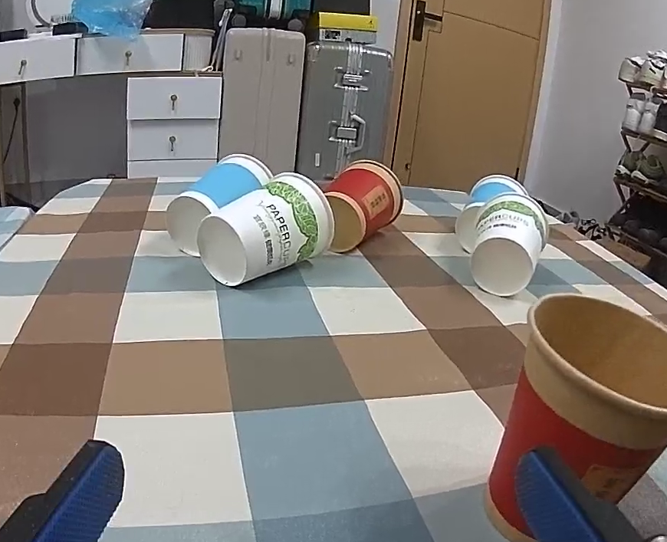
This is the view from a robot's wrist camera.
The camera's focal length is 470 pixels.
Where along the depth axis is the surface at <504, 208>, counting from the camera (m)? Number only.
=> 0.390
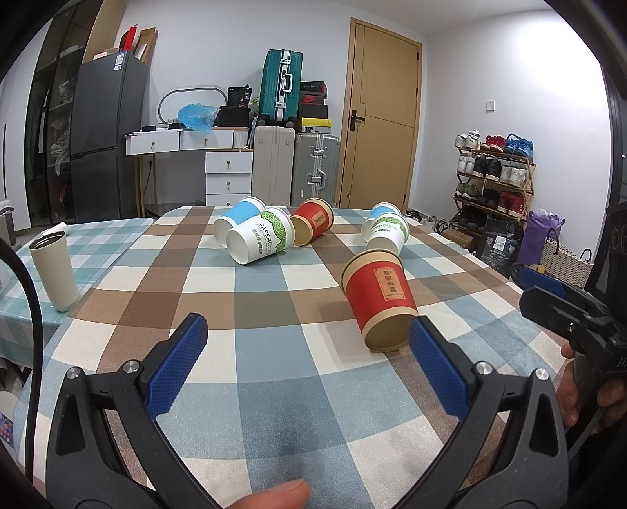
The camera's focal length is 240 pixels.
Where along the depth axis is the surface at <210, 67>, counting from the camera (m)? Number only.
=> 1.568
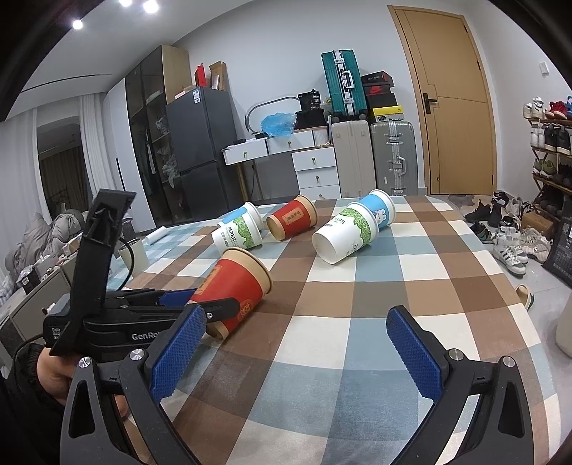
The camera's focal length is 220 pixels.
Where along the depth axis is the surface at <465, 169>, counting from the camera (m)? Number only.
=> 1.665
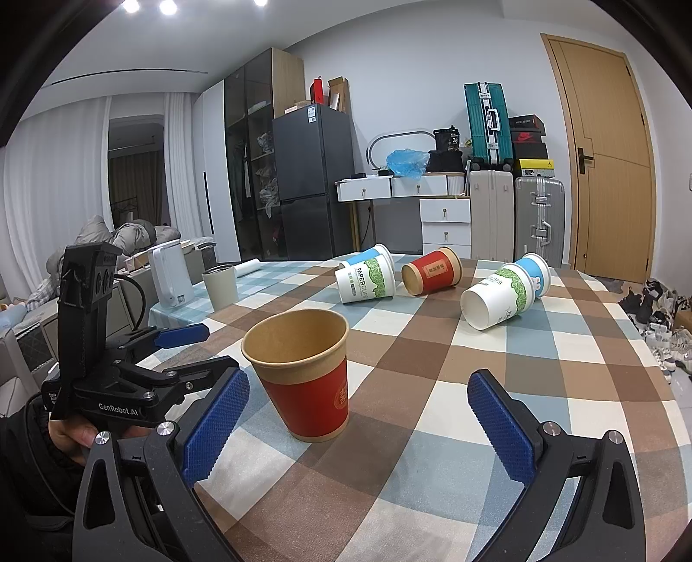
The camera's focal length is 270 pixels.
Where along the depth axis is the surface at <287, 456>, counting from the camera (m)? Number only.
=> 0.167
